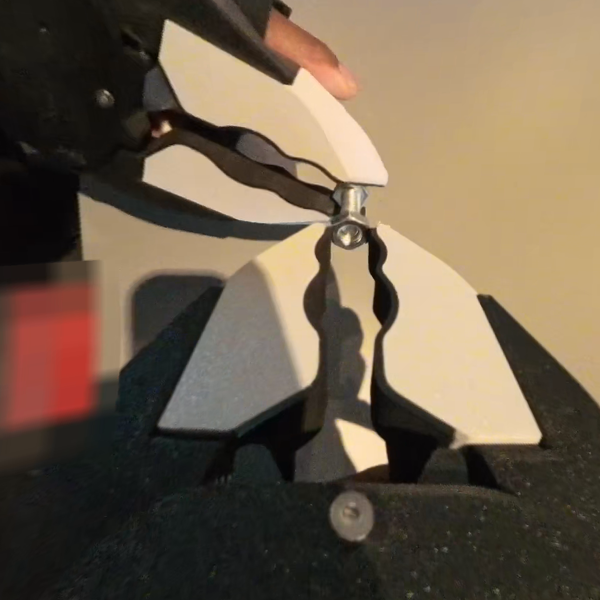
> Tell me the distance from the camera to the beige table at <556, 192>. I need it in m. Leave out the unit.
0.235
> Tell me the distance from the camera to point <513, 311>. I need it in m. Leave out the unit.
0.218
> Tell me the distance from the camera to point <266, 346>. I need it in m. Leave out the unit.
0.080
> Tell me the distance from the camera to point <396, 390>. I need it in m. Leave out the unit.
0.070
